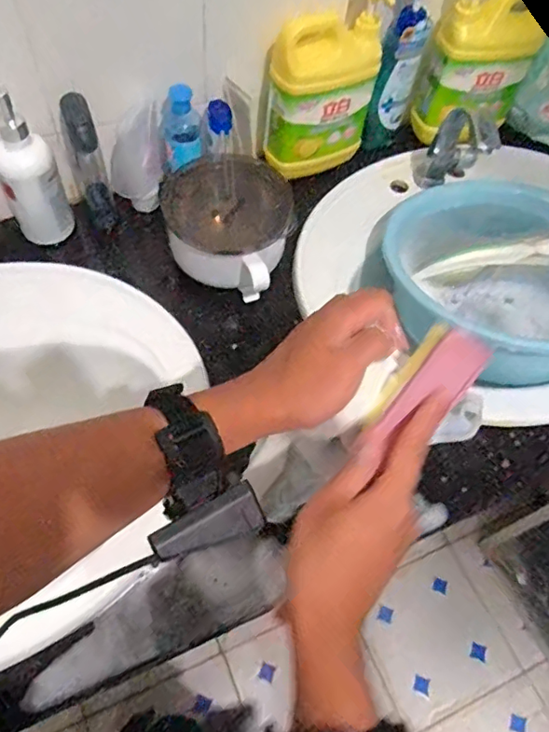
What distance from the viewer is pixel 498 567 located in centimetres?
126.9

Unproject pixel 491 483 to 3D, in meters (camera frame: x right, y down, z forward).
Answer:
(0.239, 0.129, 0.616)

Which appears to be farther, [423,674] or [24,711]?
[423,674]

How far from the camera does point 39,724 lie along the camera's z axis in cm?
47.7

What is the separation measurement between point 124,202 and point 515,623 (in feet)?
3.89

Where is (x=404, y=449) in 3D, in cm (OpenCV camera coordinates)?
(8.1, 5.2, 34.7)

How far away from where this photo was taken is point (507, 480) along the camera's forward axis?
2.050 feet

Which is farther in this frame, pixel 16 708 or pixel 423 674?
pixel 423 674

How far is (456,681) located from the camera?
47.37 inches

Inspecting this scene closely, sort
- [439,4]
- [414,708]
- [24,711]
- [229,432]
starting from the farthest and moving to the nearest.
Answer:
1. [414,708]
2. [439,4]
3. [24,711]
4. [229,432]

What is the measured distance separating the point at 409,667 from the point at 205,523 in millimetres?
1100

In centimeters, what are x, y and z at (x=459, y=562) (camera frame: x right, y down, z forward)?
(42.8, 45.5, 129.7)

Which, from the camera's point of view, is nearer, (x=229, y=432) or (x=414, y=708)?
(x=229, y=432)

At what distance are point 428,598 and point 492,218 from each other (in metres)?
0.90

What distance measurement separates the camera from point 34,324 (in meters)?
0.66

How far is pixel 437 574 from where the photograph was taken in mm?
1291

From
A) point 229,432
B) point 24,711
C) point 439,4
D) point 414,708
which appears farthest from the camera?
point 414,708

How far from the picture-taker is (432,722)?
116.8 centimetres

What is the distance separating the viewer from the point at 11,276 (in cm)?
66.9

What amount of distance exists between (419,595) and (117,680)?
948mm

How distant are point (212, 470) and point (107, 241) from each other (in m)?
0.52

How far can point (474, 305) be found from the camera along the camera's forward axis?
712mm

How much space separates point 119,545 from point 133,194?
45.1cm
